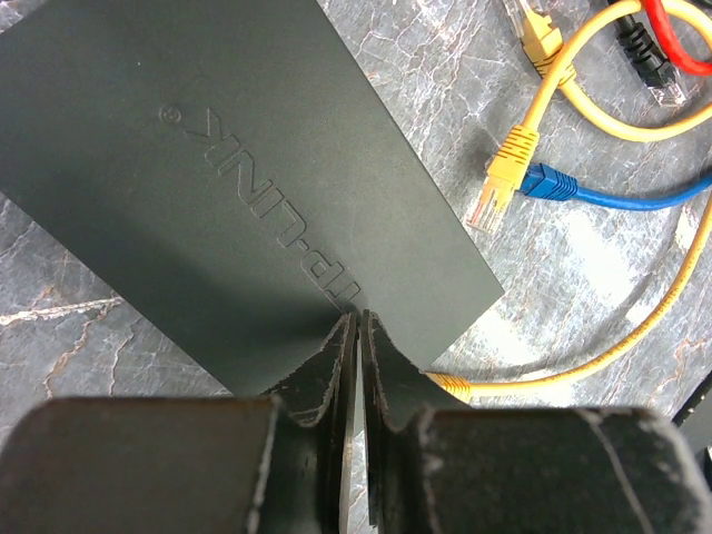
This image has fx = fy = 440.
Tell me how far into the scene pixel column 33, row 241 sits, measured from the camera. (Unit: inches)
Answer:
I'd say 5.3 inches.
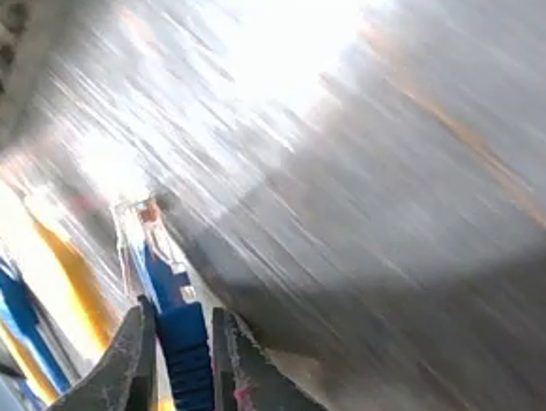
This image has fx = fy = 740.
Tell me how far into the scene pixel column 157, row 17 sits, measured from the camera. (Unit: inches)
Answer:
I'd say 4.3 inches.
